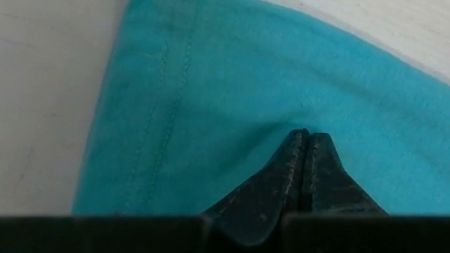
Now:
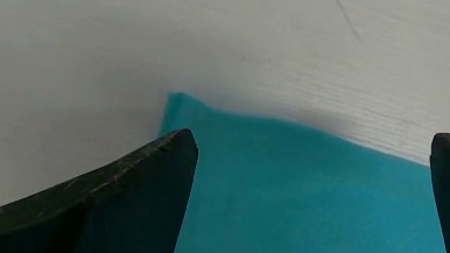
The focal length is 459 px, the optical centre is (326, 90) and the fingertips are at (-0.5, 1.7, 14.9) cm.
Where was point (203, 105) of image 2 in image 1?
out of view
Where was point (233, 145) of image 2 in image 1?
[234, 38]
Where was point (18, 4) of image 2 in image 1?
out of view
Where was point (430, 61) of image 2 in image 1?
out of view
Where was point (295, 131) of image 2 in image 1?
[320, 31]
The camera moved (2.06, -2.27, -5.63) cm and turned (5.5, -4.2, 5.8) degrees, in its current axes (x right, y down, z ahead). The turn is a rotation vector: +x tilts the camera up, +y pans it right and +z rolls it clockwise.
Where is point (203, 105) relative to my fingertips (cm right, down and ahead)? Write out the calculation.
Match in image 1: out of view, so can't triangulate
Estimated depth ≈ 20.1 cm
Right of the camera = (x − centre x) × depth / focal length = (203 − 326) × 20.1 / 459 = -5.4 cm
Down from the camera = (y − centre y) × depth / focal length = (105 − 90) × 20.1 / 459 = 0.7 cm
Offset = (right, down, depth) − fingertips = (-5.4, 0.7, 20.1) − (-0.5, 1.7, 14.9) = (-4.9, -1.0, 5.2) cm
Between the fingers? no
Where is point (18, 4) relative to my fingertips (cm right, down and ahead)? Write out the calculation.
Match in image 1: out of view, so can't triangulate
Estimated depth ≈ 18.7 cm
Right of the camera ≈ -12.8 cm
Down from the camera ≈ -3.6 cm
Offset = (right, down, depth) − fingertips = (-12.8, -3.6, 18.7) − (-0.5, 1.7, 14.9) = (-12.3, -5.3, 3.8) cm
Between the fingers? no
